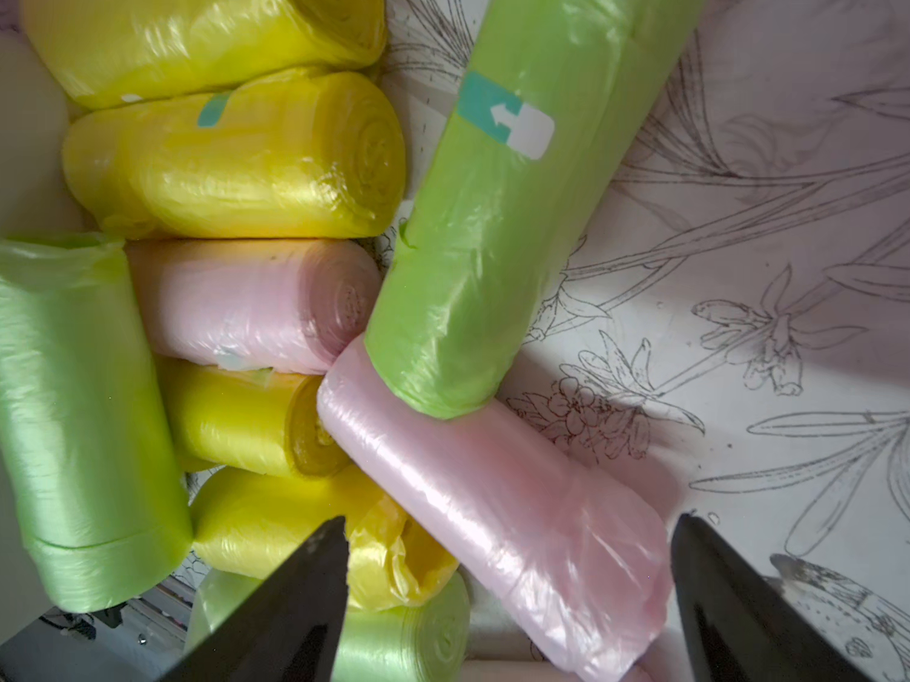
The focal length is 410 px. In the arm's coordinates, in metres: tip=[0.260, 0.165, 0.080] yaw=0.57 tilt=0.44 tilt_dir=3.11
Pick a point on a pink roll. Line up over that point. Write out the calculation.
Pink roll: pixel (505, 459)
Spot straight below the gripper: (580, 410)
Gap right in the picture ~ -0.018 m
Gap up in the picture ~ -0.006 m
Picture right, in the arm's axes = (cos(yaw), sin(yaw)) = (cos(0.57), sin(0.57)) = (0.842, 0.540)
Picture up, in the arm's axes = (-sin(yaw), cos(yaw)) = (-0.540, 0.842)
Move = gap right * picture right + gap up * picture up = -0.018 * (0.842, 0.540) + (-0.006) * (-0.540, 0.842) = (-0.012, -0.015) m
New position = tip + move = (0.260, 0.165) + (-0.012, -0.015) = (0.248, 0.150) m
Length of the move = sqrt((-0.012)**2 + (-0.015)**2) = 0.019 m
Already lined up (within 0.02 m)? 0.019 < 0.02, so yes
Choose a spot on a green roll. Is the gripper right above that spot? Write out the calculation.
Green roll: pixel (524, 194)
Spot straight below the gripper: (580, 410)
Gap right in the picture ~ -0.008 m
Gap up in the picture ~ 0.075 m
Picture right, in the arm's axes = (cos(yaw), sin(yaw)) = (cos(0.57), sin(0.57)) = (0.842, 0.540)
Picture up, in the arm's axes = (-sin(yaw), cos(yaw)) = (-0.540, 0.842)
Move = gap right * picture right + gap up * picture up = -0.008 * (0.842, 0.540) + 0.075 * (-0.540, 0.842) = (-0.047, 0.059) m
New position = tip + move = (0.260, 0.165) + (-0.047, 0.059) = (0.213, 0.224) m
Length of the move = sqrt((-0.047)**2 + 0.059**2) = 0.075 m
Lined up (within 0.02 m)? 0.075 >= 0.02, so no
